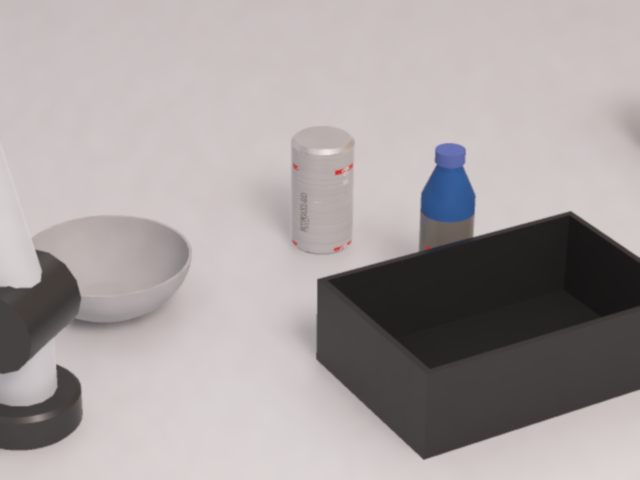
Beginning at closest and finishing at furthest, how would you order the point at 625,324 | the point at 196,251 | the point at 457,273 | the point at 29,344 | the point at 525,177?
the point at 29,344 < the point at 625,324 < the point at 457,273 < the point at 196,251 < the point at 525,177

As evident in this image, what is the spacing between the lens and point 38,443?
1699 mm

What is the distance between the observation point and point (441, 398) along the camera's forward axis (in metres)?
1.676

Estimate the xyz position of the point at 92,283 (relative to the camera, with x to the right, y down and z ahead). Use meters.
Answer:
(-0.231, 0.044, 1.959)

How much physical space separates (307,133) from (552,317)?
320 mm

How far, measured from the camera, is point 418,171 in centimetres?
220.6

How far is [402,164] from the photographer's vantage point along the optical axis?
7.290 ft

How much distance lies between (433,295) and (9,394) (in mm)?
431

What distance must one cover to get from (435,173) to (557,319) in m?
0.190

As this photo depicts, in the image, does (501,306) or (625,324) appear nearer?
(625,324)

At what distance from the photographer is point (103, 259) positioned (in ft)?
6.497

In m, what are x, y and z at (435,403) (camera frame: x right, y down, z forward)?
(0.100, 0.142, 1.675)

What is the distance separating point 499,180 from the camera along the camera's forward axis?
7.180 feet

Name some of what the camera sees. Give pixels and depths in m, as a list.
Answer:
- bowl [119,263]: 1.979 m

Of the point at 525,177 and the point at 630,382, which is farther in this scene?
the point at 525,177

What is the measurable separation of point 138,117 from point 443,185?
571 millimetres

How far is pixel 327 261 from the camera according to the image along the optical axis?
6.612 ft

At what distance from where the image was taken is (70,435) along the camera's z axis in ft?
5.659
